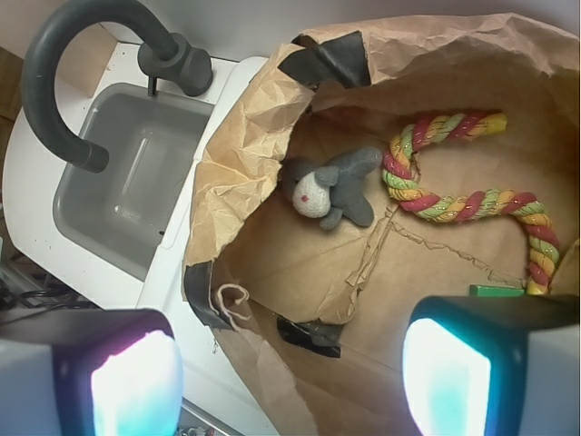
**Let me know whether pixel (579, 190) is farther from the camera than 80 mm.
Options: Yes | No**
Yes

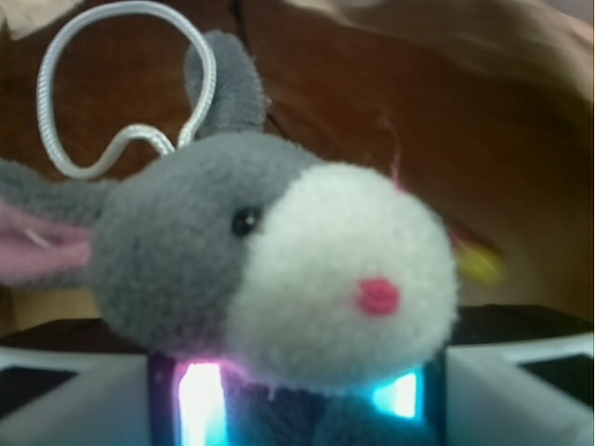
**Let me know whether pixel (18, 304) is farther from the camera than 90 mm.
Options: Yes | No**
Yes

